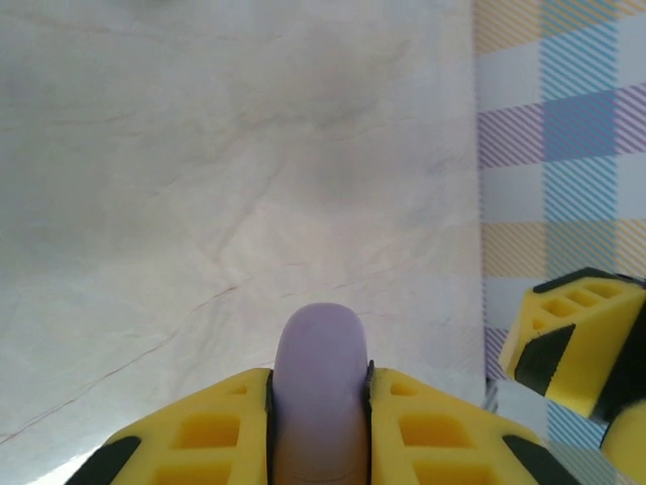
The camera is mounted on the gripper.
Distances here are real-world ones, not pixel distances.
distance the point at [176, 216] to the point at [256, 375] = 0.101 metres
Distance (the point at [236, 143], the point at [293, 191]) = 0.047 metres
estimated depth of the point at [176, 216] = 0.166 metres
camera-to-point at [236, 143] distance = 0.194 metres
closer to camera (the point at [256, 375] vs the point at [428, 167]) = the point at [256, 375]
